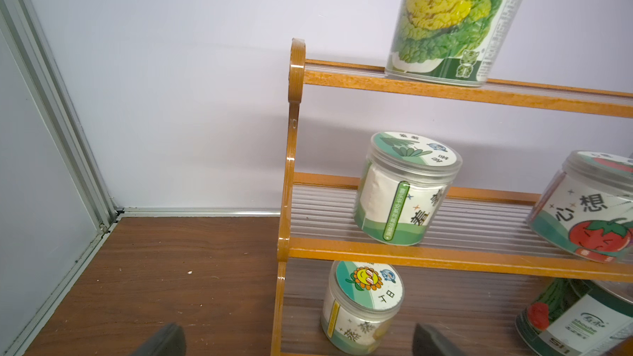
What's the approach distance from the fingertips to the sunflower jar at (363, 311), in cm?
10.7 centimetres

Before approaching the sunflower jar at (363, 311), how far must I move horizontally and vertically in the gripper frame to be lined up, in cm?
right 7.2 centimetres / down 12.6 centimetres

